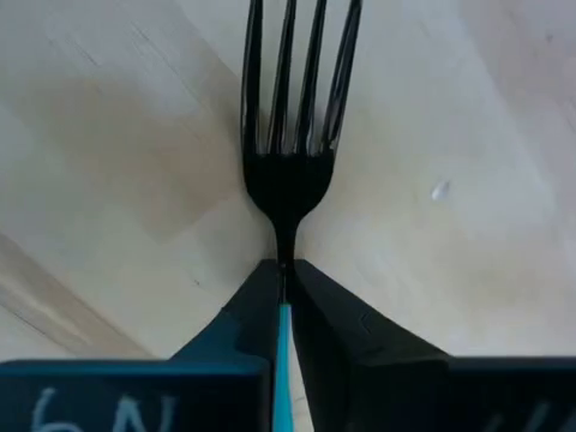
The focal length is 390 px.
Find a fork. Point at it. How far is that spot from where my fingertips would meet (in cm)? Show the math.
Where the fingertips would meet: at (293, 279), depth: about 10.9 cm
Fork: at (287, 168), depth: about 9.3 cm
Forward = object depth - fingertip depth = 9.3 - 10.9 = -1.6 cm
Right of the fingertips: about -0.3 cm
Down from the fingertips: about -2.9 cm
Distance = sqrt(forward^2 + right^2 + down^2) = sqrt((-1.6)^2 + (-0.3)^2 + (-2.9)^2) = 3.3 cm
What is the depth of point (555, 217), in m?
0.101
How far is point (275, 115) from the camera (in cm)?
8.8
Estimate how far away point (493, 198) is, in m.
0.098
